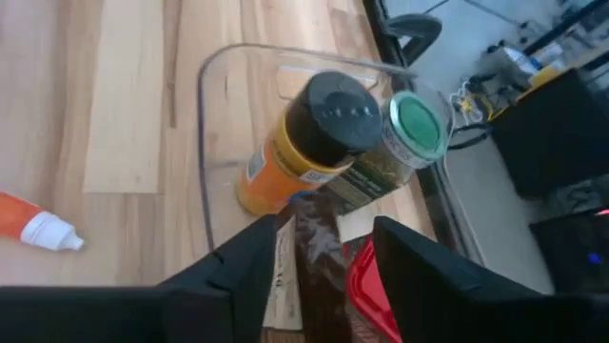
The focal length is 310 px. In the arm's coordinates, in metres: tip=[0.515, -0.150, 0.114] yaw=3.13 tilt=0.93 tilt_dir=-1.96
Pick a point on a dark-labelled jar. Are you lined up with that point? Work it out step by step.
Dark-labelled jar: at (308, 262)
Spot straight below the gripper: (303, 240)
Offset right in the image ≈ 0.004 m
Offset up in the image ≈ -0.008 m
Image right, in the arm's axes = (cos(yaw), sin(yaw)) = (cos(3.13), sin(3.13)) = (-1.000, 0.012)
Image up, in the arm's axes = (-sin(yaw), cos(yaw)) = (-0.012, -1.000)
Move = offset right · image right + offset up · image up = 0.004 · (-1.000, 0.012) + (-0.008) · (-0.012, -1.000) = (-0.004, 0.008) m
Target = tip + move = (0.515, -0.150) + (-0.004, 0.008) = (0.511, -0.142) m
Length of the move = √((-0.004)² + 0.008²) = 0.009 m
Lined up (within 0.02 m)? 0.009 < 0.02, so yes
